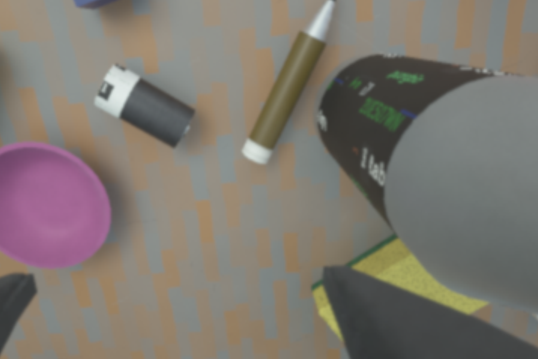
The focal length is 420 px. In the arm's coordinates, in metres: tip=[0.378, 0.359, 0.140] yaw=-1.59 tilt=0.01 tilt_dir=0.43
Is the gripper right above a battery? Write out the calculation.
Battery: at (145, 105)
Going straight down, the gripper lands at: (209, 116)
Offset right in the image ≈ -0.033 m
Offset up in the image ≈ 0.011 m
Image right, in the arm's axes = (cos(yaw), sin(yaw)) = (cos(-1.59), sin(-1.59)) = (-0.019, -1.000)
Image up, in the arm's axes = (-sin(yaw), cos(yaw)) = (1.000, -0.019)
Move = offset right × image right + offset up × image up = -0.033 × (-0.019, -1.000) + 0.011 × (1.000, -0.019) = (0.012, 0.033) m
Target = tip + move = (0.378, 0.359) + (0.012, 0.033) = (0.390, 0.392) m
Length of the move = √(0.012² + 0.033²) = 0.035 m
Lined up (within 0.02 m)? 0.035 ≥ 0.02, so no
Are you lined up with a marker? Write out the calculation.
Marker: at (290, 84)
Going straight down, the gripper lands at: (209, 116)
Offset right in the image ≈ 0.047 m
Offset up in the image ≈ 0.020 m
Image right, in the arm's axes = (cos(yaw), sin(yaw)) = (cos(-1.59), sin(-1.59)) = (-0.019, -1.000)
Image up, in the arm's axes = (-sin(yaw), cos(yaw)) = (1.000, -0.019)
Move = offset right × image right + offset up × image up = 0.047 × (-0.019, -1.000) + 0.020 × (1.000, -0.019) = (0.019, -0.047) m
Target = tip + move = (0.378, 0.359) + (0.019, -0.047) = (0.397, 0.312) m
Length of the move = √(0.019² + (-0.047)²) = 0.051 m
Lined up (within 0.02 m)? 0.051 ≥ 0.02, so no
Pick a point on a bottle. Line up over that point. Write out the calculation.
Bottle: at (532, 202)
Going straight down, the gripper lands at: (209, 116)
Offset right in the image ≈ 0.079 m
Offset up in the image ≈ 0.013 m, ignoring height (the point only appears below the landing spot because of the viewpoint)
Image right, in the arm's axes = (cos(yaw), sin(yaw)) = (cos(-1.59), sin(-1.59)) = (-0.019, -1.000)
Image up, in the arm's axes = (-sin(yaw), cos(yaw)) = (1.000, -0.019)
Move = offset right × image right + offset up × image up = 0.079 × (-0.019, -1.000) + 0.013 × (1.000, -0.019) = (0.011, -0.079) m
Target = tip + move = (0.378, 0.359) + (0.011, -0.079) = (0.389, 0.280) m
Length of the move = √(0.011² + (-0.079)²) = 0.080 m
Already lined up (within 0.02 m)? 0.080 ≥ 0.02, so no
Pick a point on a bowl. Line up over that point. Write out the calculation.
Bowl: at (39, 205)
Going straight down, the gripper lands at: (209, 116)
Offset right in the image ≈ -0.111 m
Offset up in the image ≈ -0.054 m
Image right, in the arm's axes = (cos(yaw), sin(yaw)) = (cos(-1.59), sin(-1.59)) = (-0.019, -1.000)
Image up, in the arm's axes = (-sin(yaw), cos(yaw)) = (1.000, -0.019)
Move = offset right × image right + offset up × image up = -0.111 × (-0.019, -1.000) + (-0.054) × (1.000, -0.019) = (-0.052, 0.112) m
Target = tip + move = (0.378, 0.359) + (-0.052, 0.112) = (0.326, 0.471) m
Length of the move = √((-0.052)² + 0.112²) = 0.123 m
Already lined up (within 0.02 m)? 0.123 ≥ 0.02, so no
